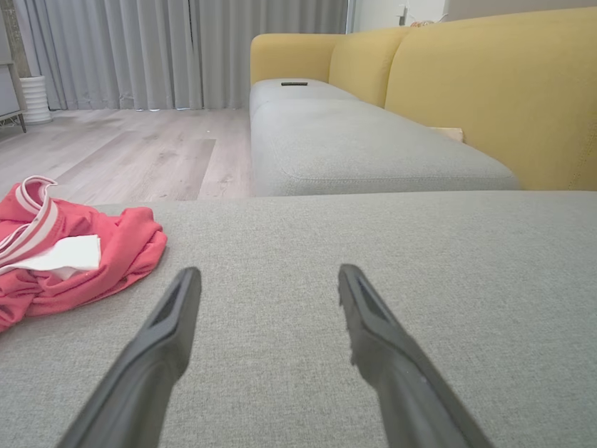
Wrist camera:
Depth reading at the surface at (297, 31)? A rough figure will do. -> 361 centimetres.
Do you think the surface at (446, 66) or the surface at (512, 23) is closer to the camera? -> The surface at (512, 23).
The surface at (236, 110) closer than 630 centimetres to the lens? -> Yep.
need distance the surface at (516, 357) to the surface at (446, 66)
A rough figure will do. -> 121 centimetres.
Find the distance between the surface at (497, 90) and the camera. A rough figure will do. -> 97 centimetres.
